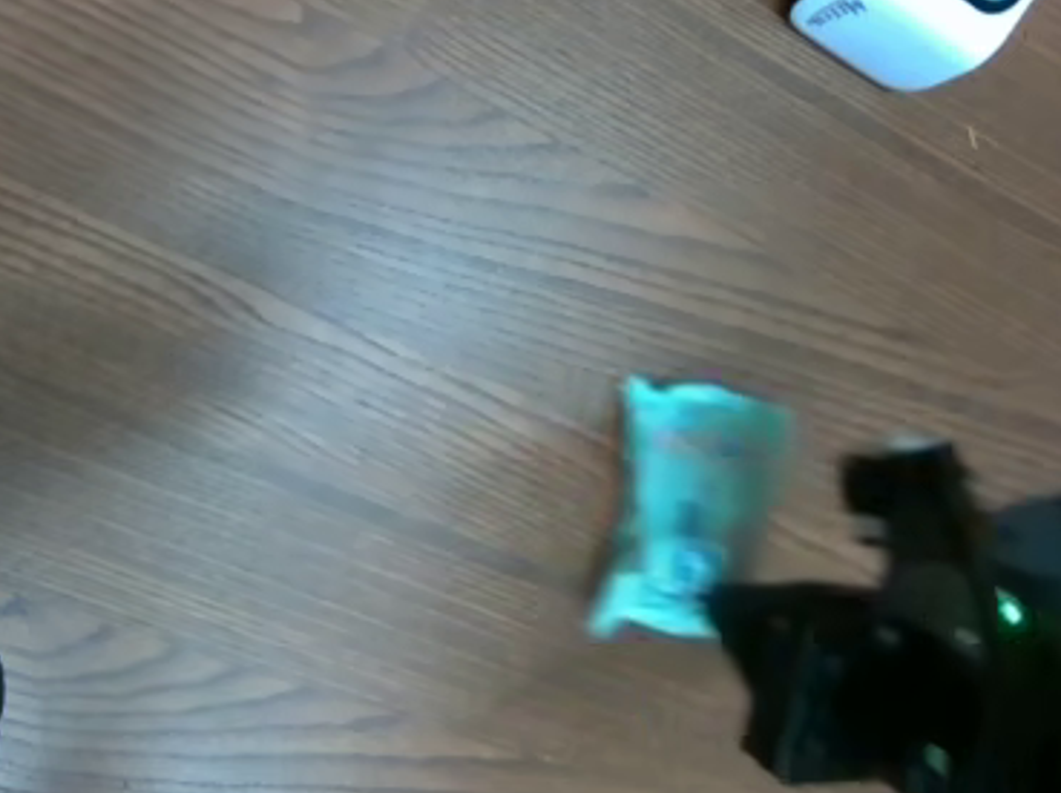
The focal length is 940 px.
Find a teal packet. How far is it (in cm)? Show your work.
Location: (705, 435)
Edges: (675, 636), (709, 385)
Apparent size = √((709 - 675)² + (636 - 385)²) = 253 px
Real size ≈ 13.0 cm
Distance = focal length × real size / apparent size = 940 × 13.0 / 253 = 48.3 cm
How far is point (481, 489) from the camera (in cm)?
45.1
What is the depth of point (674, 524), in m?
0.475
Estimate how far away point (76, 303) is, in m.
0.397
